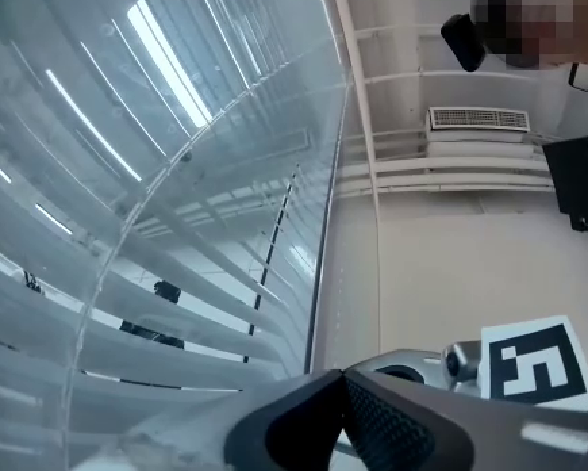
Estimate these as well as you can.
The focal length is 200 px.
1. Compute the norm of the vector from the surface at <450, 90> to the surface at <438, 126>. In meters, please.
Somewhere around 0.549 meters.
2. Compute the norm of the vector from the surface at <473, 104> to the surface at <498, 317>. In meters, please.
Somewhere around 1.828 meters.
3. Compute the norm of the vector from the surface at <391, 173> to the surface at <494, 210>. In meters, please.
Somewhere around 1.115 meters.
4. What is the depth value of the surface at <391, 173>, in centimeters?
The surface at <391, 173> sits about 147.0 centimeters away.
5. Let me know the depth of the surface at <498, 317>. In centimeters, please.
Estimated at 89.0 centimeters.
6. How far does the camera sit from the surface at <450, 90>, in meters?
The camera is 1.254 meters from the surface at <450, 90>.
